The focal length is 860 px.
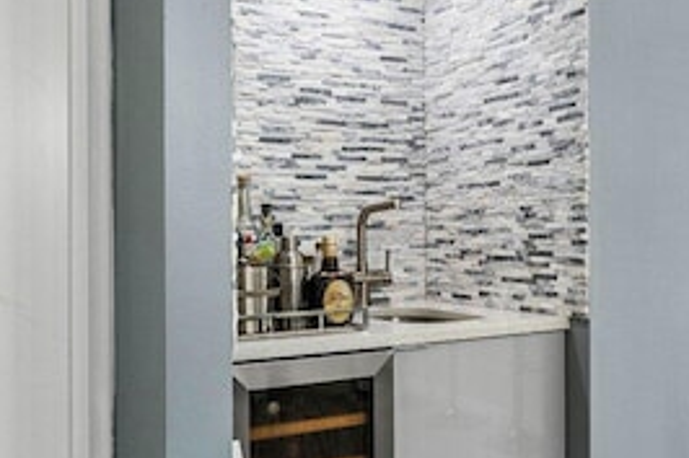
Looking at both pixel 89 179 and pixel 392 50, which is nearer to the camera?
pixel 89 179

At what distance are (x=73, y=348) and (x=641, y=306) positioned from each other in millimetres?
1435

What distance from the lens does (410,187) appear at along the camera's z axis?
2.90 meters

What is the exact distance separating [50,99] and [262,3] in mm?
897

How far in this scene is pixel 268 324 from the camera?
6.91 ft

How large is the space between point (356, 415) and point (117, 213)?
704mm

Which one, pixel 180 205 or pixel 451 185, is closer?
pixel 180 205

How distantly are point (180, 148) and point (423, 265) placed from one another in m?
1.43

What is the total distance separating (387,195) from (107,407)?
1.25 metres

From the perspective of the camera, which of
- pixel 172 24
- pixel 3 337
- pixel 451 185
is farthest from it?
pixel 451 185

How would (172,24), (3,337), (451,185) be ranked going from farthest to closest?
(451,185), (3,337), (172,24)

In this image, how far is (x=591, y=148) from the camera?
7.17 ft

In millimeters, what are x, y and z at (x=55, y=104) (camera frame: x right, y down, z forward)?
(-646, -277, 1949)

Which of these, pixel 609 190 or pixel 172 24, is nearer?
pixel 172 24

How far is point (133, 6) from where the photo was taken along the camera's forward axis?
180 cm

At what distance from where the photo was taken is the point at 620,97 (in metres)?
2.24

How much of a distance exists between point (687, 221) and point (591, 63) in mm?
538

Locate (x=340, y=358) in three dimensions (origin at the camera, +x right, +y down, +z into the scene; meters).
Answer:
(-0.01, 0.29, 1.91)

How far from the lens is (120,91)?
1.90m

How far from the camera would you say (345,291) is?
2.13 m

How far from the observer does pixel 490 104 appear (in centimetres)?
258

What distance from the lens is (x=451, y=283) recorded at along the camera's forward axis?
109 inches

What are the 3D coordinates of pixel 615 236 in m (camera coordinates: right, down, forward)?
(0.71, 0.02, 2.23)
